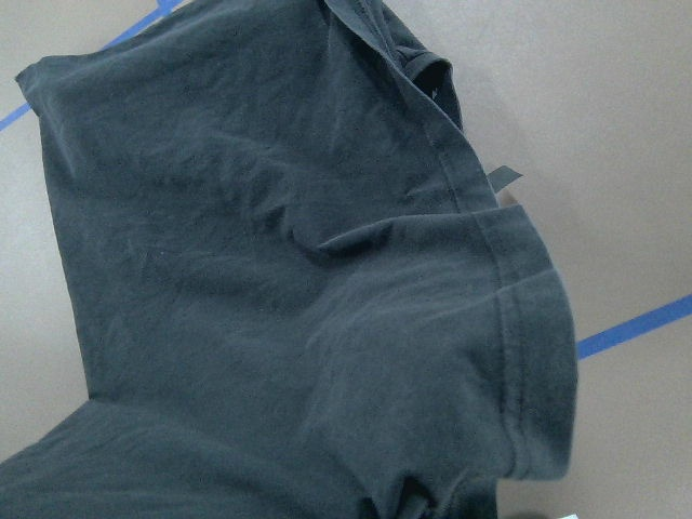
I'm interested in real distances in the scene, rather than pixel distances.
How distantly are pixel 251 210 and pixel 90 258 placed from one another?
14.5 centimetres

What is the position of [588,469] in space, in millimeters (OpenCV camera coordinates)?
(137, 120, 283)

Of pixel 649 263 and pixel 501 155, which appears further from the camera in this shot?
pixel 501 155

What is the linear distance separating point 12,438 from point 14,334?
88 mm

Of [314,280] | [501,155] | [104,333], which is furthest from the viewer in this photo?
[104,333]

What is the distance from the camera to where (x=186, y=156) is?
1.223 feet

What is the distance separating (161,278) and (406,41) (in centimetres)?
25.7

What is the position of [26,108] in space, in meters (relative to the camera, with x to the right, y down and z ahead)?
(-0.308, -0.143, 0.478)

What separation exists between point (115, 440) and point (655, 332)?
0.384 meters

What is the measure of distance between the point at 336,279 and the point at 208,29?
21.8 cm

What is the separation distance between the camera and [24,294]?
44.2 cm

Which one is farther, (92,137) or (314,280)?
(92,137)

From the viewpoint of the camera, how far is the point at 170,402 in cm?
38.0

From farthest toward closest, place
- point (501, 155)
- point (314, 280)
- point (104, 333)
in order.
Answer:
point (104, 333) → point (314, 280) → point (501, 155)

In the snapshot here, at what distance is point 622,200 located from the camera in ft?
0.984

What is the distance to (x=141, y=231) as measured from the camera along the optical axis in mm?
386

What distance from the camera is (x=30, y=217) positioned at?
454mm

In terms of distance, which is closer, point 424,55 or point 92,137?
point 424,55

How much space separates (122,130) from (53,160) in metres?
0.082

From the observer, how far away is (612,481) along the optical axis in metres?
0.279

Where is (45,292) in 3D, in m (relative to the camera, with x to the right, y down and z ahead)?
(-0.261, 0.030, 0.433)

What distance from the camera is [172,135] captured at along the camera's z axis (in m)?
0.386

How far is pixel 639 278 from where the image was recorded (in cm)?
29.0
